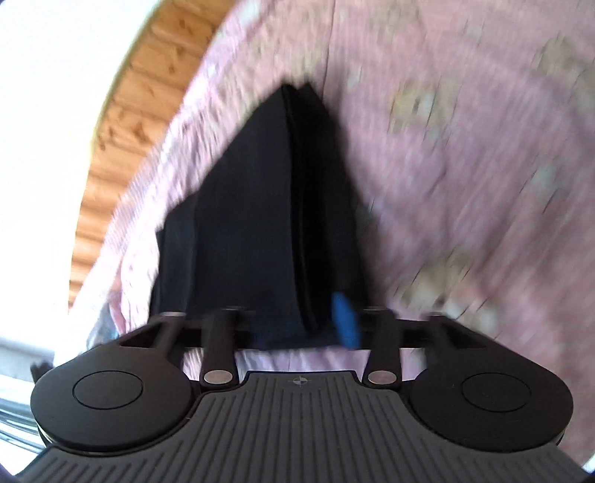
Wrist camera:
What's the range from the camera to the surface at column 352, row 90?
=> about 20.4 cm
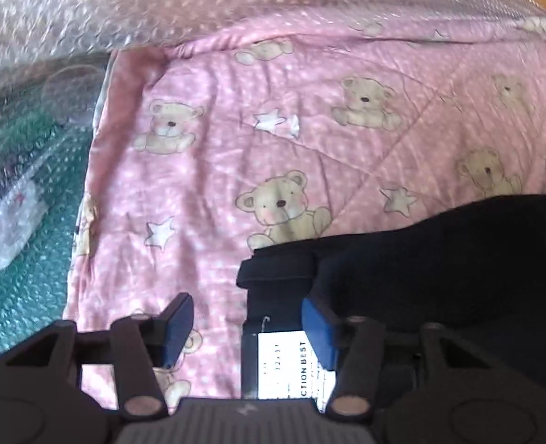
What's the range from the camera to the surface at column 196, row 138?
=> about 27.6 cm
